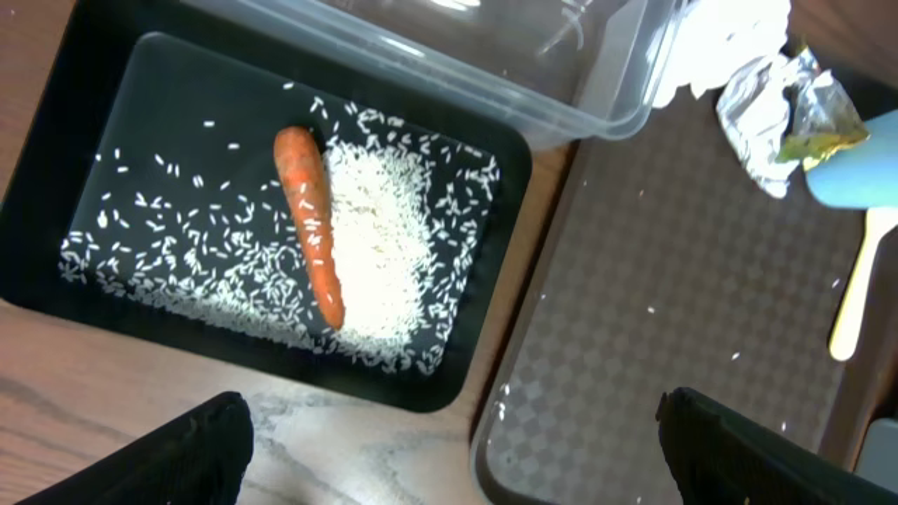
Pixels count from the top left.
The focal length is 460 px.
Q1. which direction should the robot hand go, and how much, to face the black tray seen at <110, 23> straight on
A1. Left: 19.7 centimetres, up: 7.7 centimetres.

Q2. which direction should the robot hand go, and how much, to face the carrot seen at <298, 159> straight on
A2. Left: 9.3 centimetres, up: 0.2 centimetres.

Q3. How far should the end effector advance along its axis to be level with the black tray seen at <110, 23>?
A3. 22.1 centimetres.

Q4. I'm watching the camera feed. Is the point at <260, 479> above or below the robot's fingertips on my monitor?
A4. Below.

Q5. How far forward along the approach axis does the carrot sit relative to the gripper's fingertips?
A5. 20.0 centimetres.

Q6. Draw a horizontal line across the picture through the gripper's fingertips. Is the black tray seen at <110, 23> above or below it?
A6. Above.

